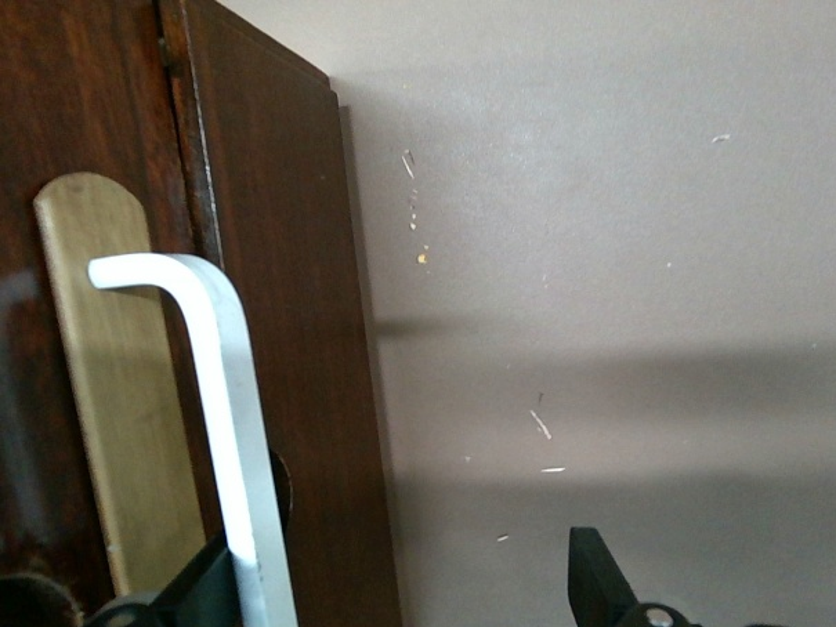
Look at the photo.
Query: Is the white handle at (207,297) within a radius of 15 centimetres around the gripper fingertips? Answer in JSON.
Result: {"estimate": true}
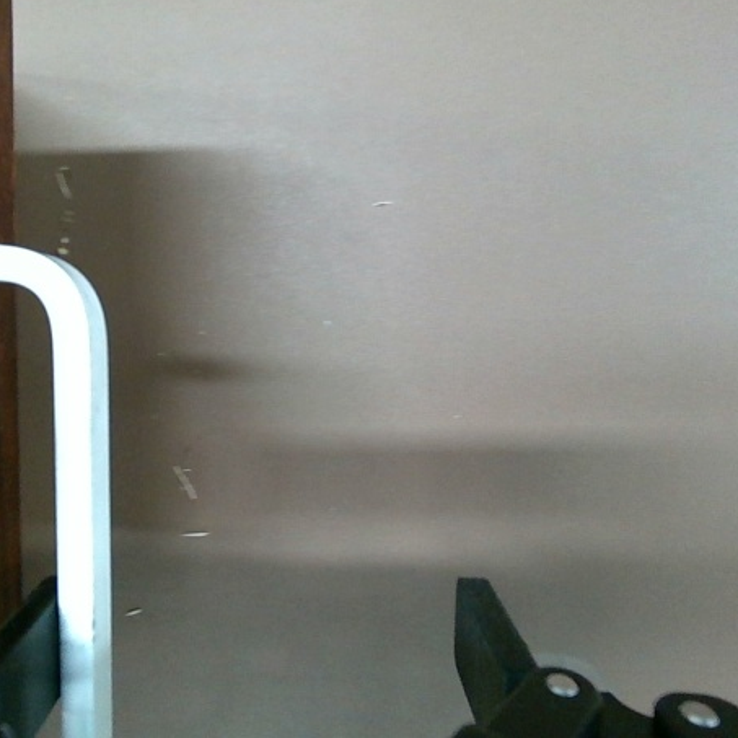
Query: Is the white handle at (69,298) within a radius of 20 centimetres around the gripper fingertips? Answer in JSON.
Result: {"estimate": true}
